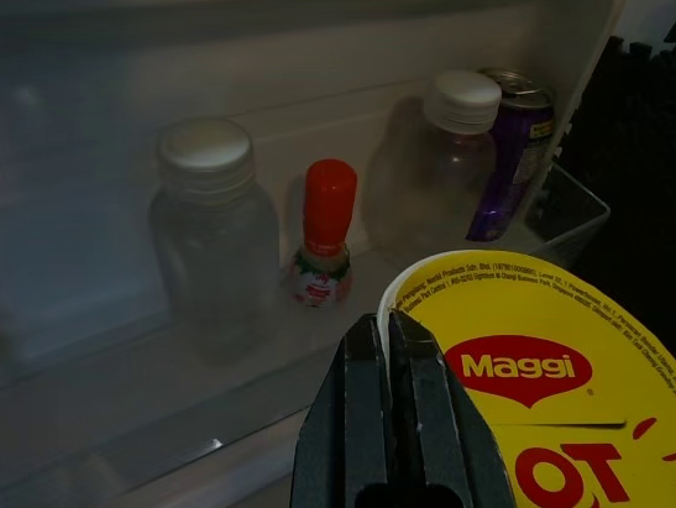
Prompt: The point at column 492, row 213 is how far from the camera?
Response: 0.366 m

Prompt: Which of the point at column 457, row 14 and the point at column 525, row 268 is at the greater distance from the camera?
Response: the point at column 457, row 14

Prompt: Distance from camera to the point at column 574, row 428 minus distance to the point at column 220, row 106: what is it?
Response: -0.117 m

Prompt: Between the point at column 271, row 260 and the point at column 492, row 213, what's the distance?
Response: 0.171 m

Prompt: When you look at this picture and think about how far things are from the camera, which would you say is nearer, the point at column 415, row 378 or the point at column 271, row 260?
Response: the point at column 415, row 378

